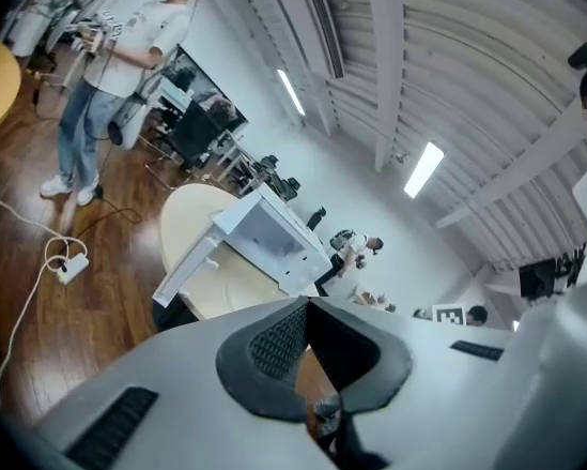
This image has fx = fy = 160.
1. Check which of the point at (371, 166) and the point at (238, 254) is farther from the camera. Reply in plain English.
Out of the point at (371, 166) and the point at (238, 254), the one further from the camera is the point at (371, 166).
2. Could you tell me how far apart the point at (392, 93) and the point at (371, 166) really are? Reply in plain English.
The direct distance between the point at (392, 93) and the point at (371, 166) works out to 1.90 m.
3. The point at (392, 93) — depth? Reply in plain English.
The depth of the point at (392, 93) is 1.35 m.
4. How far away from the viewer does the point at (216, 114) sit? Reply in plain English.
From the viewpoint of this photo, the point at (216, 114) is 1.41 m away.
5. Depth order question: does the point at (319, 147) come after the point at (342, 283) going away from the camera? Return a boolean.
true
6. How far is the point at (266, 92) from where the picture was taken? Reply in plain English.
Relative to the camera, the point at (266, 92) sits at a depth of 3.36 m.
